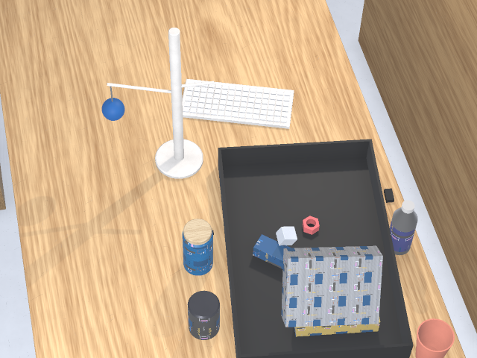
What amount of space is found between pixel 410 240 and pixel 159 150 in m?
0.698

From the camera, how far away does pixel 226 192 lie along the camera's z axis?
2.804 m

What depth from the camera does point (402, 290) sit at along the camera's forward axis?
255.8 cm

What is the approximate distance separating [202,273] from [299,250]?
298 mm

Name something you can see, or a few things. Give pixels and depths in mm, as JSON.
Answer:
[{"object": "nut", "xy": [311, 229], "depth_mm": 2717}, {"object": "bottle", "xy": [403, 227], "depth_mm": 2607}]

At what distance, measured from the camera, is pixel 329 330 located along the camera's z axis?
2547mm

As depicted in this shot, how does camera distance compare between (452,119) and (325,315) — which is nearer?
(325,315)

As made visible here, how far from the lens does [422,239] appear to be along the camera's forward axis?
11.474 feet

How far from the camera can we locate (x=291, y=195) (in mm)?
2803

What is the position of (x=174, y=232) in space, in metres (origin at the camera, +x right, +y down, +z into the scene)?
(-0.160, 0.134, 2.732)

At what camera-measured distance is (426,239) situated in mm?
3498

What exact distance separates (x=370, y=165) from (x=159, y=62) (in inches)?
26.85

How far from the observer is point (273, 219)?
9.045 feet

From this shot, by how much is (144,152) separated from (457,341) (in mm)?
944

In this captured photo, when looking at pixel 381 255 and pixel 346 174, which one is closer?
pixel 381 255

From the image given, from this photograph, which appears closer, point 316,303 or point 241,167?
point 316,303

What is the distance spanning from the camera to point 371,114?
12.478 feet

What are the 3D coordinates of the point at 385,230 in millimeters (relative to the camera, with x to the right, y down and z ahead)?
(363, 128, 2678)
